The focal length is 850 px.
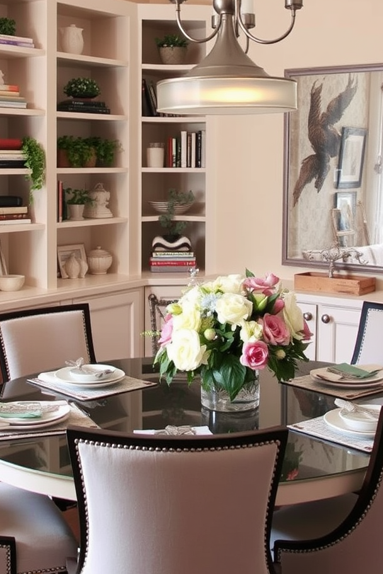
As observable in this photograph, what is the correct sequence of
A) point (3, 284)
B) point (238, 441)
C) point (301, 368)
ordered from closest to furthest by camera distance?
point (238, 441), point (301, 368), point (3, 284)

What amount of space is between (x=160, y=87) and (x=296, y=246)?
90.8 inches

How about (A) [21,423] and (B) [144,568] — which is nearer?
(B) [144,568]

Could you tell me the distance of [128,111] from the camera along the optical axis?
4.67 metres

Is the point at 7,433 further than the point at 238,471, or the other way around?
the point at 7,433

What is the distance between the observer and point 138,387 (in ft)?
9.32

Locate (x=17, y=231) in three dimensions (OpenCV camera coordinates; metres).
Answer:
(-0.88, -0.28, 4.28)

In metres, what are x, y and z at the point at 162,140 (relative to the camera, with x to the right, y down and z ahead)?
(-0.18, -0.88, 5.09)

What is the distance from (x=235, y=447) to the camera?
182cm

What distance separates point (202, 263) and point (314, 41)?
4.73ft

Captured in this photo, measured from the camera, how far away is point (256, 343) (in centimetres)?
237

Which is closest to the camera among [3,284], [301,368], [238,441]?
[238,441]

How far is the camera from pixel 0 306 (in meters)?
3.92

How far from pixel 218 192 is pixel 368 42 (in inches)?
47.3

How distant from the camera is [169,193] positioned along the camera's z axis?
493cm

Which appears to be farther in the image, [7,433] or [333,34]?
[333,34]

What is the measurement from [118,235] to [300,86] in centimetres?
131

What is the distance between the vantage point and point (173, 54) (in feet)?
15.6

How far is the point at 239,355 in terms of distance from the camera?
97.3 inches

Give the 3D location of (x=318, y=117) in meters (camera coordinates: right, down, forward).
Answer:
(0.67, -0.89, 4.41)

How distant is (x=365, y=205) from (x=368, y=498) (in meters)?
2.41

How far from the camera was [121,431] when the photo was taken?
2.39 meters

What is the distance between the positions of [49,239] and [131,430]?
2070 millimetres
